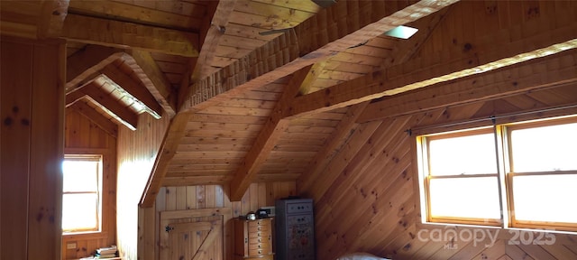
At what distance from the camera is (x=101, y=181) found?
6.63 m

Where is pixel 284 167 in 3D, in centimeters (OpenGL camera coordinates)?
(-5, -50, -617)

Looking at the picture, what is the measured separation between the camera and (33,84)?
2.24m

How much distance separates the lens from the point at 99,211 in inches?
259

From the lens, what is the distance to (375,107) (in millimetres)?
5129

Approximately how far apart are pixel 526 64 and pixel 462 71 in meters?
1.10

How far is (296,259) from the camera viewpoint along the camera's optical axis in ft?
19.7

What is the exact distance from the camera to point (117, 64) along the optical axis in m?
4.42

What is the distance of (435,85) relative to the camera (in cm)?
439

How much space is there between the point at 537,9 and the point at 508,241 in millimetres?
1951

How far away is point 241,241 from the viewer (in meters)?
5.78

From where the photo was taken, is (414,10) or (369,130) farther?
(369,130)

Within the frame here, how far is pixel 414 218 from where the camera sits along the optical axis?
4.86m

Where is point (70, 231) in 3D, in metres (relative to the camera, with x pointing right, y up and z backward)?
(-3.02, -1.40, -6.40)

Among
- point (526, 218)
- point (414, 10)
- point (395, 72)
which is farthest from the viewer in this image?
point (526, 218)

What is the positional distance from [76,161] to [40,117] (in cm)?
472

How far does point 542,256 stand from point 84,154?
18.7 ft

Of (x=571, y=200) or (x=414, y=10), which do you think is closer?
(x=414, y=10)

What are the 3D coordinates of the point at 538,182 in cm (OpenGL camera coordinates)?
(215, -45, -397)

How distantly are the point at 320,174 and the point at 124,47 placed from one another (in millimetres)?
3448

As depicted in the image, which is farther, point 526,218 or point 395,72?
point 526,218

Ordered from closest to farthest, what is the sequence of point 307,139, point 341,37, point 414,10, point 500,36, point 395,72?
1. point 414,10
2. point 341,37
3. point 500,36
4. point 395,72
5. point 307,139

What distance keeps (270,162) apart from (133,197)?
5.69ft
